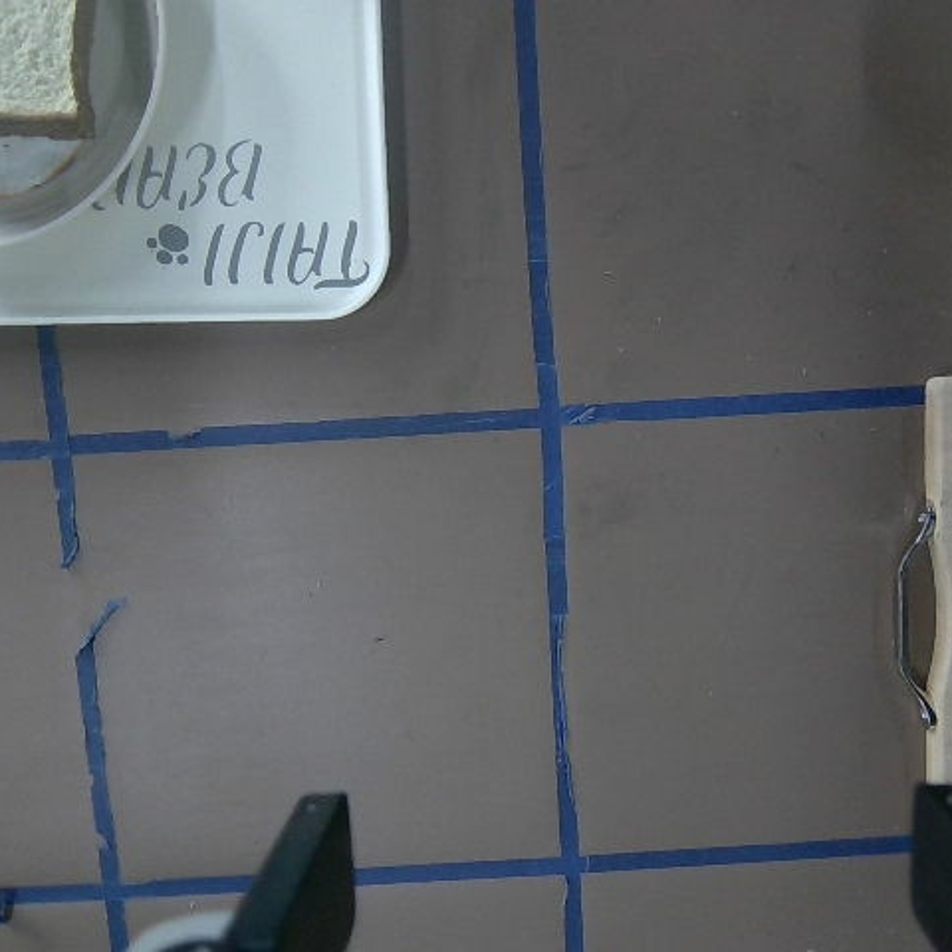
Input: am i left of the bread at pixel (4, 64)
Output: No.
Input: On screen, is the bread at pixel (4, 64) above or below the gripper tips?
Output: Above.
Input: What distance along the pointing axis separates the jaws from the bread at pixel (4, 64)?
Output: 25.1cm.
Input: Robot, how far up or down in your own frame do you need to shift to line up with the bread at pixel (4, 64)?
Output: Up 20.5cm.
